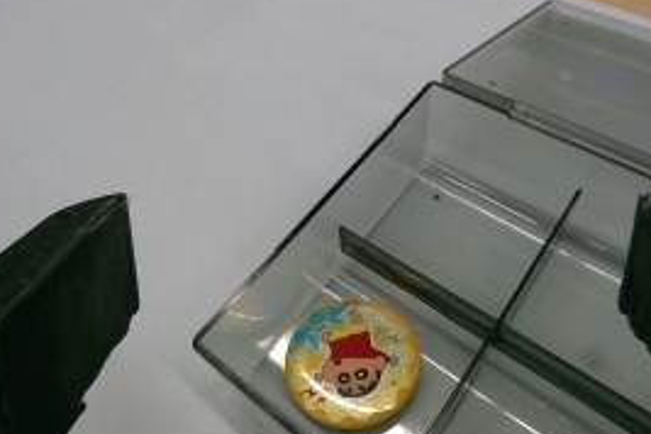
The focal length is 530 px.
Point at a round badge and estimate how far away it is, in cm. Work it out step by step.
Position in the image: (354, 354)
Endpoints: (286, 364), (420, 364)
Size in pixels = 420 - 286 = 134 px
Physical size ≈ 4.3 cm
Distance from the camera = focal length * physical size / size in pixels = 530 * 4.3 / 134 = 17.0 cm
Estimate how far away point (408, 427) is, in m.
0.163
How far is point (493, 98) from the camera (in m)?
0.186
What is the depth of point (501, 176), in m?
0.205
